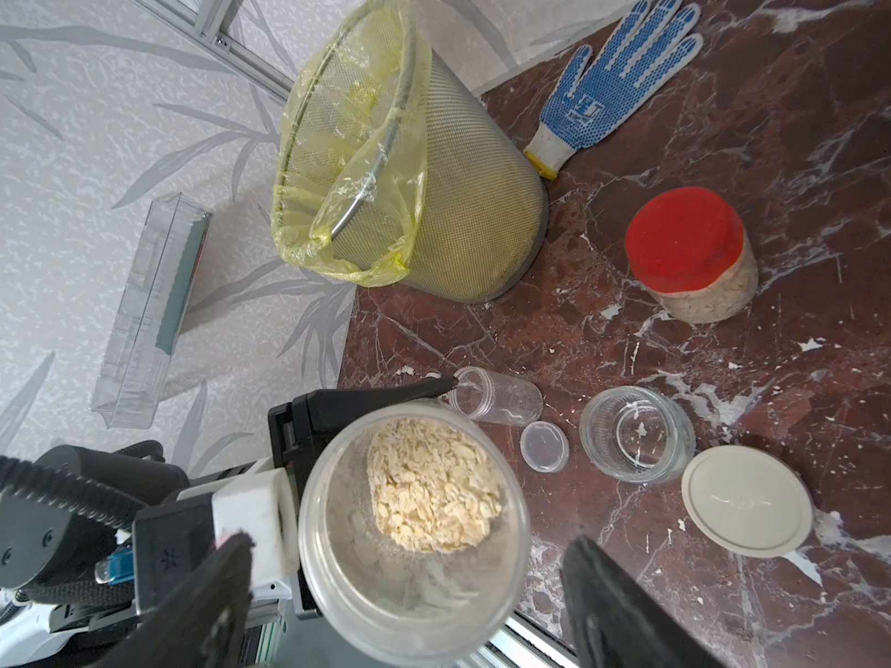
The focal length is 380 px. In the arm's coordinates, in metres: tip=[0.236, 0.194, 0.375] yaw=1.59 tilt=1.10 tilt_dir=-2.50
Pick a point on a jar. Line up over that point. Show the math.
Jar: at (689, 251)
Spot straight below the gripper: (524, 533)
Gap right in the picture: about 0.038 m
Gap up in the picture: about 0.160 m
Picture right, in the arm's axes = (cos(yaw), sin(yaw)) = (cos(1.59), sin(1.59)) = (-0.019, 1.000)
Picture up, in the arm's axes = (-sin(yaw), cos(yaw)) = (-1.000, -0.019)
Move = gap right * picture right + gap up * picture up = 0.038 * (-0.019, 1.000) + 0.160 * (-1.000, -0.019) = (-0.161, 0.035) m
Goal = tip + move = (0.236, 0.194) + (-0.161, 0.035) = (0.075, 0.229) m
Distance to move = sqrt((-0.161)^2 + 0.035^2) = 0.165 m
Lined up before the move (within 0.02 m)? 0.165 >= 0.02, so no
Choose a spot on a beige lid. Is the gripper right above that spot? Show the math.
Beige lid: at (748, 504)
Spot straight below the gripper: (524, 533)
Gap right in the picture: about 0.018 m
Gap up in the picture: about 0.002 m
Picture right, in the arm's axes = (cos(yaw), sin(yaw)) = (cos(1.59), sin(1.59)) = (-0.019, 1.000)
Picture up, in the arm's axes = (-sin(yaw), cos(yaw)) = (-1.000, -0.019)
Move = gap right * picture right + gap up * picture up = 0.018 * (-0.019, 1.000) + 0.002 * (-1.000, -0.019) = (-0.002, 0.018) m
Goal = tip + move = (0.236, 0.194) + (-0.002, 0.018) = (0.234, 0.212) m
Distance to move = sqrt((-0.002)^2 + 0.018^2) = 0.018 m
Lined up (within 0.02 m)? 0.018 < 0.02, so yes
